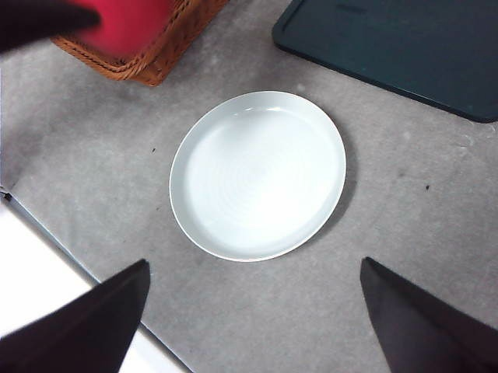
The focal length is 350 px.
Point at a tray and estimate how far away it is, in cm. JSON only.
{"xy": [405, 47], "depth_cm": 36.9}
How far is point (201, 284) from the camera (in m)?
0.35
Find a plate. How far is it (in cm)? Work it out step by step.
Location: (257, 176)
Endpoints: (170, 176), (345, 176)
Size in pixels = 345 - 170 = 175 px
True size ≈ 18.6 cm
Depth = focal length * true size / size in pixels = 350 * 18.6 / 175 = 37.2 cm
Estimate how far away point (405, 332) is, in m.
0.09
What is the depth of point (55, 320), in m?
0.08
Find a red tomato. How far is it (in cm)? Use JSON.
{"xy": [132, 24], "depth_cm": 23.9}
